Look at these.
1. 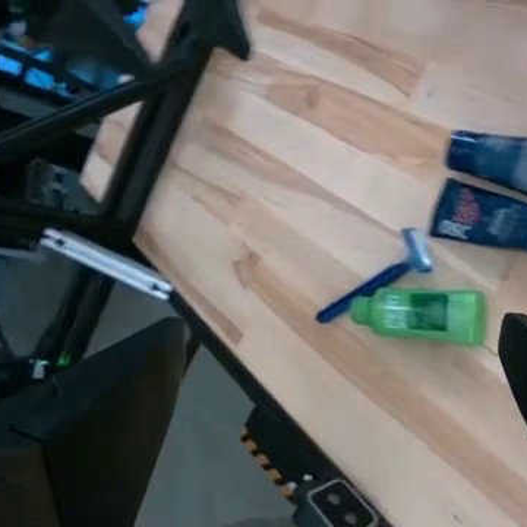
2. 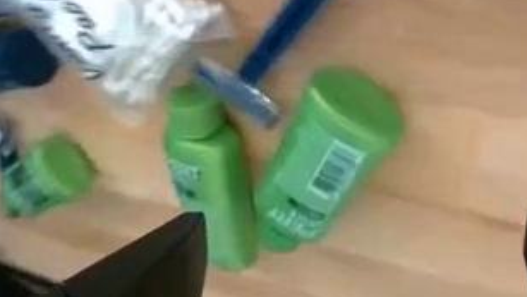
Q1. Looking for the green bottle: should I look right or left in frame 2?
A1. right

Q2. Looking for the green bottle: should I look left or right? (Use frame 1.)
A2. right

